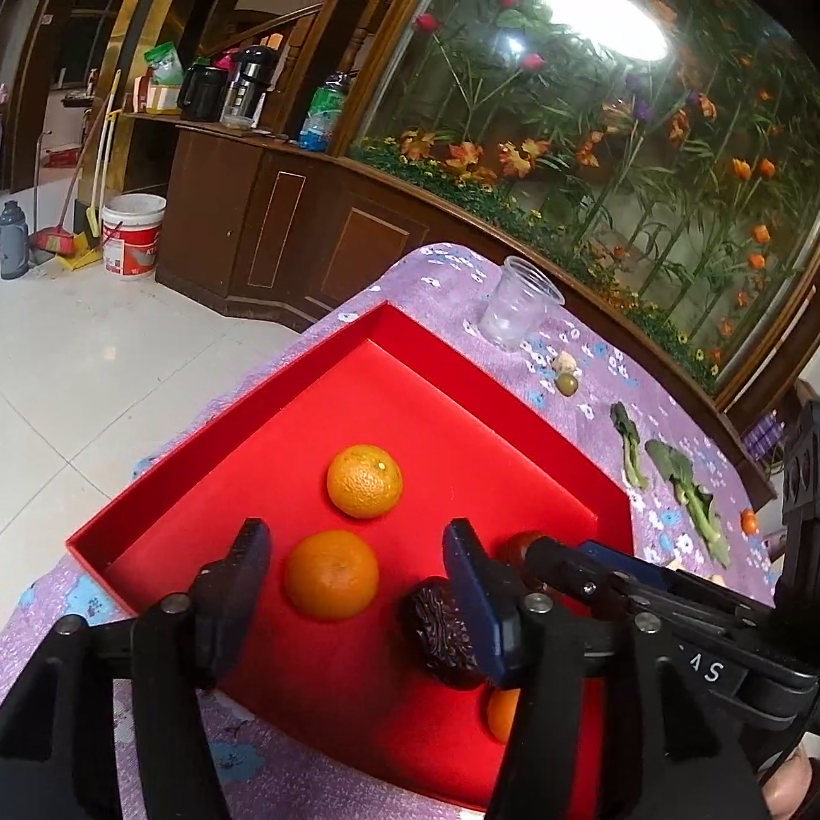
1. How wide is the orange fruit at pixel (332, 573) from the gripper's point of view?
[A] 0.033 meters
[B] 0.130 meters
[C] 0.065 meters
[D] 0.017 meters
A
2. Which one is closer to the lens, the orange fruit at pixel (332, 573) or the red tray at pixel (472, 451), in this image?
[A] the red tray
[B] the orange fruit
B
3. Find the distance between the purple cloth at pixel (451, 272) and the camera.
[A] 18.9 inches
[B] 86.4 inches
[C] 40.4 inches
A
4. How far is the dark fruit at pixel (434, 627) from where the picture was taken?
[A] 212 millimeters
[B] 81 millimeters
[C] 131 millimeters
C
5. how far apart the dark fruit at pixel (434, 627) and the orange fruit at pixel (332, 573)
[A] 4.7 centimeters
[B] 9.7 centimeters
A
